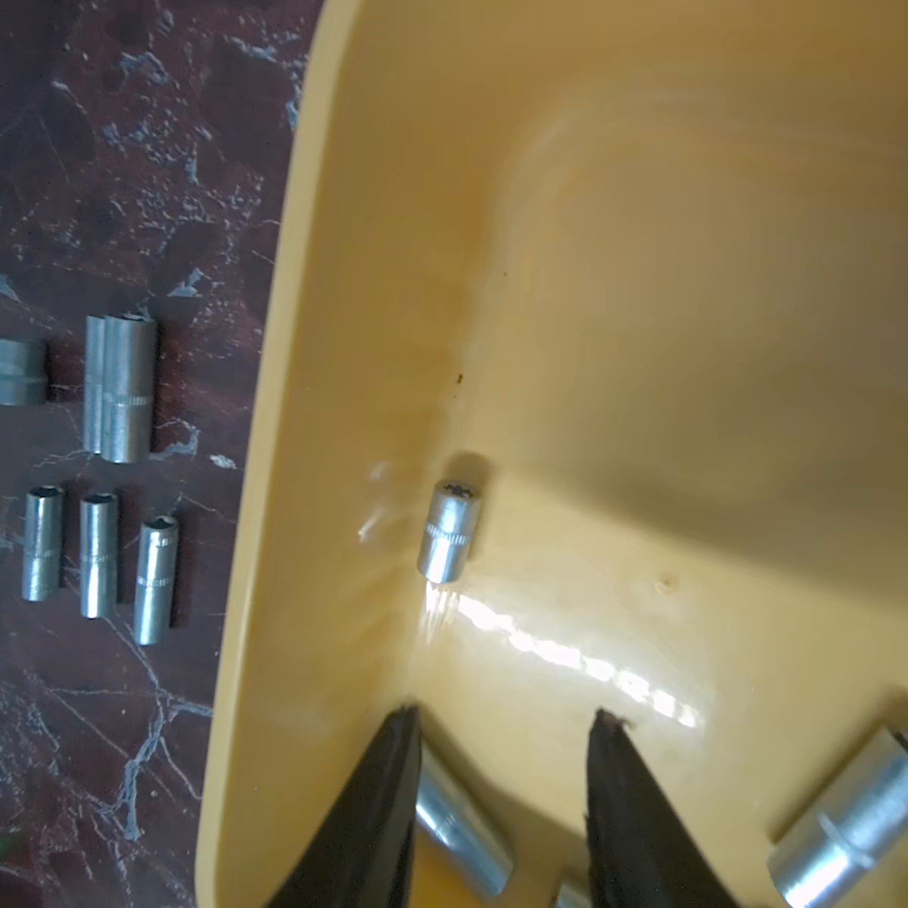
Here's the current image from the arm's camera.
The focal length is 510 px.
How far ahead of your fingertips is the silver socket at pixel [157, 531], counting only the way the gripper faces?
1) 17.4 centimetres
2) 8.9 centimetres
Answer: 2
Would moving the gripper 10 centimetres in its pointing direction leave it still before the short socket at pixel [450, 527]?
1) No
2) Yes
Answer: 1
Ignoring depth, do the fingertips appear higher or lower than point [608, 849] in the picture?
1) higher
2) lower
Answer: 1
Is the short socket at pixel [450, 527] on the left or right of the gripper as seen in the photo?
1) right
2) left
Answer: 2
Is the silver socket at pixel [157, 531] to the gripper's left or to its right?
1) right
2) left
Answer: 2
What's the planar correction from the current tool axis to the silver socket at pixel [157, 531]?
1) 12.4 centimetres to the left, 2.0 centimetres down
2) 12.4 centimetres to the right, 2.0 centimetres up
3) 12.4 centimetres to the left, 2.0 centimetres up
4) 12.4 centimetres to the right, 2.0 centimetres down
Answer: 1
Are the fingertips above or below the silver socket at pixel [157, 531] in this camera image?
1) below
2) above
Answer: 1
